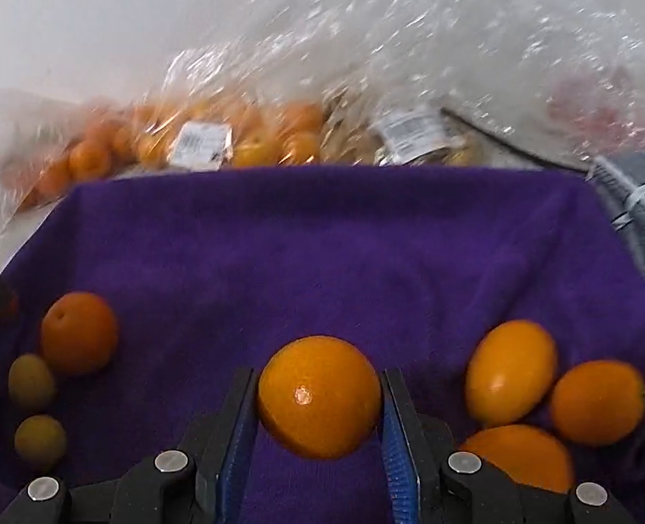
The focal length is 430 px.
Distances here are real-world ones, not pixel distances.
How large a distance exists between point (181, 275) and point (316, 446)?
0.520 feet

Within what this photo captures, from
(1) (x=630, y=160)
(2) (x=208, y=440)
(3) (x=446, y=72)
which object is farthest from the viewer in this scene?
(3) (x=446, y=72)

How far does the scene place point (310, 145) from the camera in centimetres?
29.0

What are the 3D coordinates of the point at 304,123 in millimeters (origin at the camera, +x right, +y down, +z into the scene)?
(-13, -100, 297)

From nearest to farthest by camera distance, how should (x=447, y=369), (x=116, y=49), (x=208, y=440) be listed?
(x=208, y=440) → (x=447, y=369) → (x=116, y=49)

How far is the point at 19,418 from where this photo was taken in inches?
6.42

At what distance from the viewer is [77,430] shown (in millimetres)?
160

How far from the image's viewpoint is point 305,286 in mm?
213

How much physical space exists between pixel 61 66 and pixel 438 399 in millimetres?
485

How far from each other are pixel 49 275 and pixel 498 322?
25.1 centimetres

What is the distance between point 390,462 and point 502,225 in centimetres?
15.6

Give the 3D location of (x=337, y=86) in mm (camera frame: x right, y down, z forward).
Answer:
(12, -133, 305)

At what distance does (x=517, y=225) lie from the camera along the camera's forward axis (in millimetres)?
205

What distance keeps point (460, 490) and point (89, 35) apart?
1.572 ft

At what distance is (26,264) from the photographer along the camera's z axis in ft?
0.704

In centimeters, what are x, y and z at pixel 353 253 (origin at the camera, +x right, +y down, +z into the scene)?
(1.6, -0.4, 22.3)

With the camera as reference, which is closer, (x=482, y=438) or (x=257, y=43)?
(x=482, y=438)

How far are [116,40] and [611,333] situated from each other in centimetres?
46.4

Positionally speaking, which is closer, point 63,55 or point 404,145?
point 404,145

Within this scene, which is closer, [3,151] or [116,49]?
[3,151]

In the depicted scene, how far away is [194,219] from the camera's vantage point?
9.99 inches

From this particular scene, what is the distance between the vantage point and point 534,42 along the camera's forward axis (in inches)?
10.95

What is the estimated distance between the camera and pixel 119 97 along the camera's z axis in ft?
1.278
